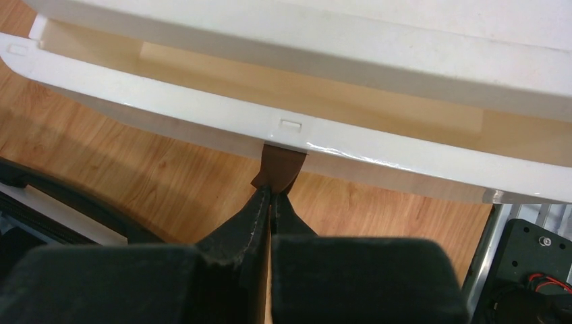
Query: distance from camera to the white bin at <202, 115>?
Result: 0.116 m
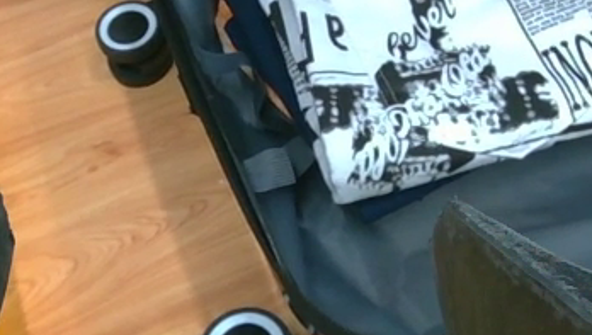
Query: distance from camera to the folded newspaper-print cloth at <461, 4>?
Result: 0.466 m
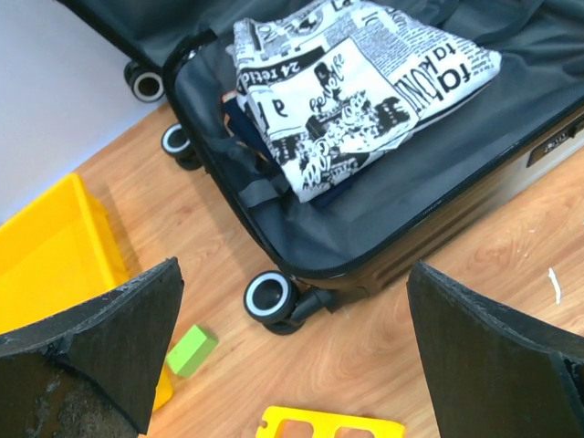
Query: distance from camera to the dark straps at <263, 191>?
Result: 0.397 m
